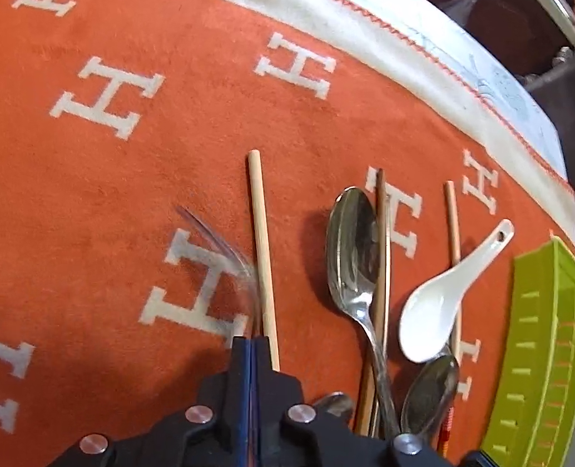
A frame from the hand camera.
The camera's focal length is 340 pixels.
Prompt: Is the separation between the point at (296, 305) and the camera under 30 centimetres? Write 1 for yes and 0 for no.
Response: 1

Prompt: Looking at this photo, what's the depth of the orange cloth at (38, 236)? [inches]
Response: 4.8 inches

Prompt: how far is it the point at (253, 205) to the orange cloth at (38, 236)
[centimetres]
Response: 10.2 centimetres

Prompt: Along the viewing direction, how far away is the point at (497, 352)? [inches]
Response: 8.8 inches

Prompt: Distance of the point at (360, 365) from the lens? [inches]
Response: 6.7 inches

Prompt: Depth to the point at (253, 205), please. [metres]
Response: 0.164 metres

